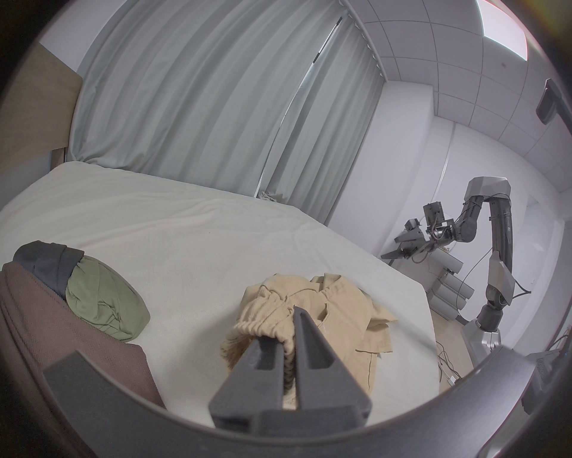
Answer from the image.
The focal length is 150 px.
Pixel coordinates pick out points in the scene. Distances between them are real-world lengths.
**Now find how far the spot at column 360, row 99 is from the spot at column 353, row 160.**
2.8 ft

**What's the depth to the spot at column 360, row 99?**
4.9 ft

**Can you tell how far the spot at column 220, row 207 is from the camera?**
2.3 ft

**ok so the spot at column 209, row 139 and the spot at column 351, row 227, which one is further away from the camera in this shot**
The spot at column 351, row 227

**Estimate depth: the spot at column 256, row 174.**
4.2 ft

